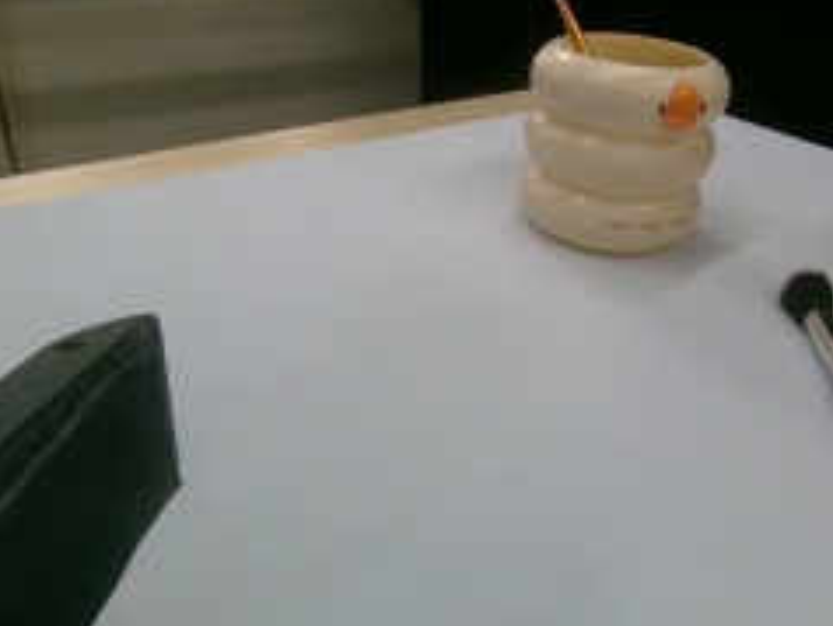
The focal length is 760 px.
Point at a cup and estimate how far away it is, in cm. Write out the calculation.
Pixel: (631, 103)
Edge pixels: (525, 132), (713, 154)
Apparent size = √((713 − 525)² + (154 − 132)²) = 189 px
Actual size ≈ 9.6 cm
Distance = focal length × actual size ÷ apparent size = 760 × 9.6 ÷ 189 = 38.6 cm
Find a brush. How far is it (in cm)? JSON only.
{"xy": [806, 299], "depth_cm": 34.9}
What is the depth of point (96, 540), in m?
0.071
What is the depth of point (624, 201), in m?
0.383
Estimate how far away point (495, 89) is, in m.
1.564
